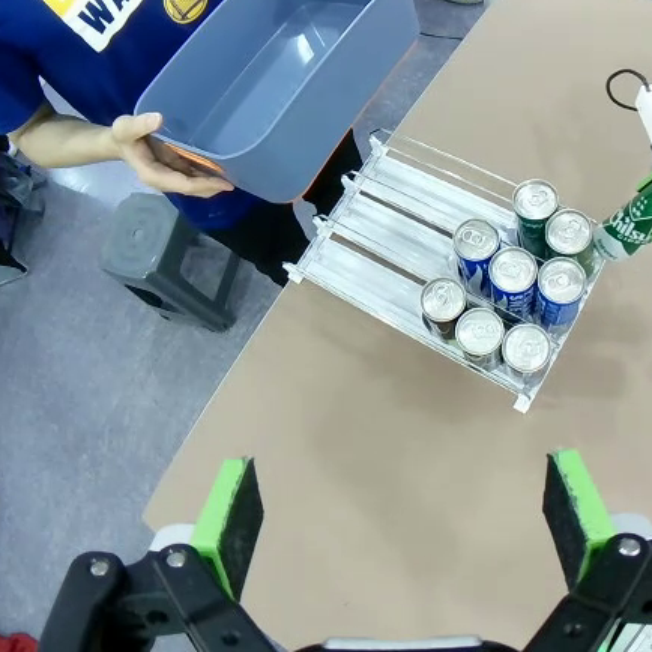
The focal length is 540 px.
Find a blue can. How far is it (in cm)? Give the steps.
Pixel: (513, 269)
Opposite edges: (492, 285), (535, 285)
Size in the image = 535 - 492 = 43 px
Physical size: about 4.6 cm
Distance = focal length * physical size / size in the image = 540 * 4.6 / 43 = 57.8 cm
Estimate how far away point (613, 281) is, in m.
0.679
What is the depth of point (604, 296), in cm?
67.5
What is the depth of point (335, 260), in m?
0.760
